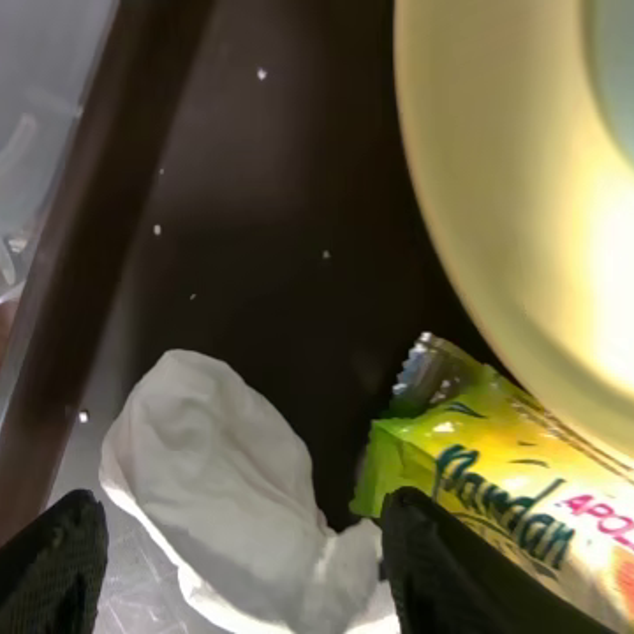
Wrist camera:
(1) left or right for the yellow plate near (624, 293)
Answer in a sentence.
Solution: With respect to the fingers, the yellow plate near (624, 293) is located on the right.
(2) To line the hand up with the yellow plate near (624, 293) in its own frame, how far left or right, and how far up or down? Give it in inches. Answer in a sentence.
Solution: Aligning the claw with the yellow plate near (624, 293) in the tool frame takes 3.5 in right and 0.8 in up.
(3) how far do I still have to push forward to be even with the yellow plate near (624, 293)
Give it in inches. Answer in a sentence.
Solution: In the gripper's forward direction, the gap from the tips to the yellow plate near (624, 293) measures 1.9 in.
